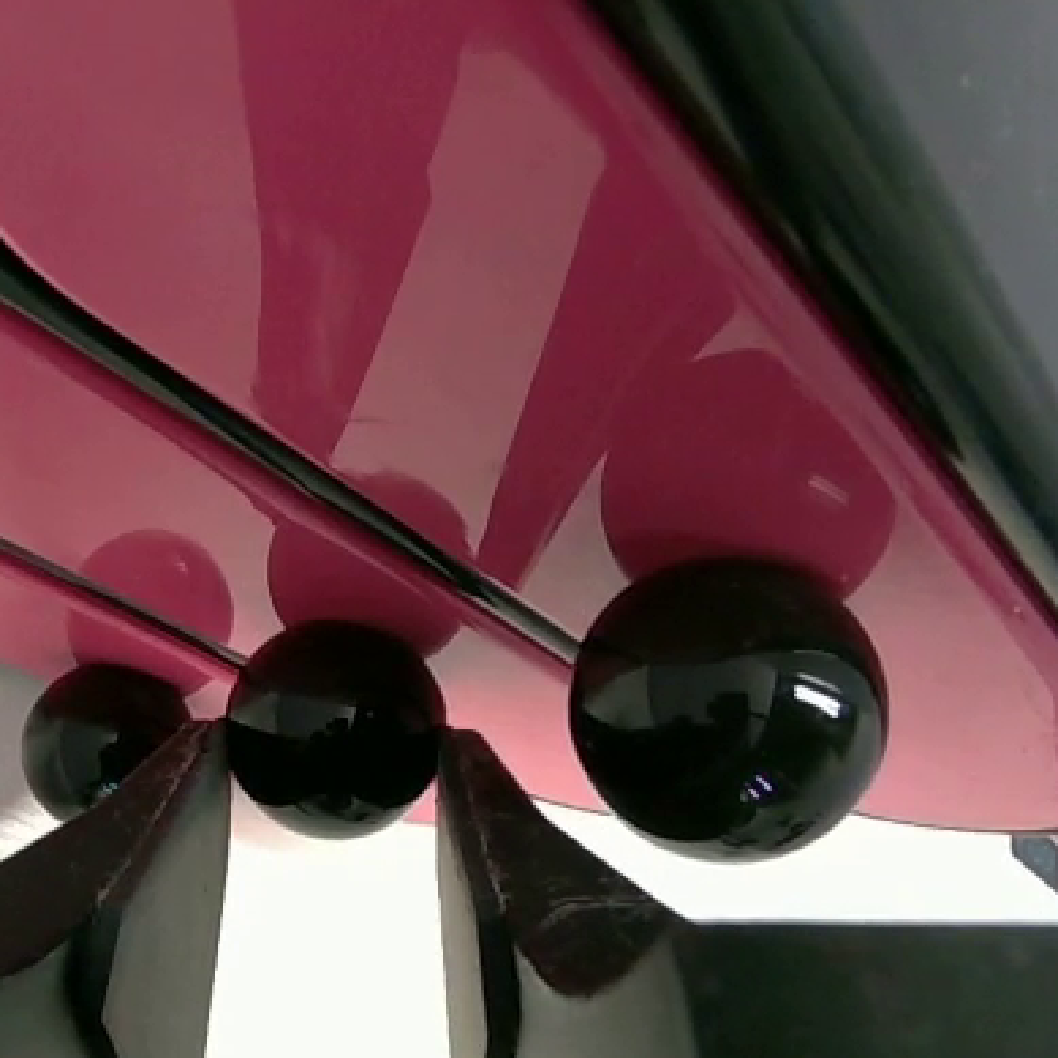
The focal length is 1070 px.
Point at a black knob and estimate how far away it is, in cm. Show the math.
Position in the image: (727, 708)
Opposite edges: (572, 709), (882, 709)
Span in the image = 882 - 572 = 310 px
Physical span ≈ 2.9 cm
Depth = focal length · physical span / span in the image = 1070 · 2.9 / 310 = 10.0 cm
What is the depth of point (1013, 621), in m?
0.105
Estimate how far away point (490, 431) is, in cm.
9.3
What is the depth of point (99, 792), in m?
0.180
